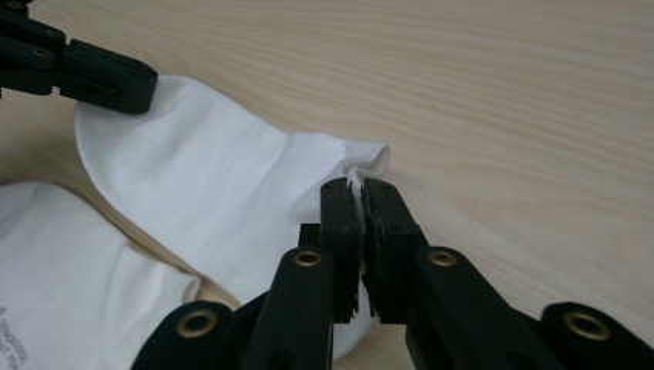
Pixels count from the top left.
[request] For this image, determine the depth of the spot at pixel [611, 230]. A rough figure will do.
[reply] 13 cm from the camera.
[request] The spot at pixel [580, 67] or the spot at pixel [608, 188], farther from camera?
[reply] The spot at pixel [580, 67], it's more distant.
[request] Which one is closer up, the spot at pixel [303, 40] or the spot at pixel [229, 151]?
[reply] That would be the spot at pixel [229, 151].
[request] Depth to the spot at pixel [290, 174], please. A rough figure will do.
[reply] Roughly 16 cm from the viewpoint.
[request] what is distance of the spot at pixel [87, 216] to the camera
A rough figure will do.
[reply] 18 cm, roughly.
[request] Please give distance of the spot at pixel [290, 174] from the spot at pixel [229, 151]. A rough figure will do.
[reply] About 4 cm, straight-line.
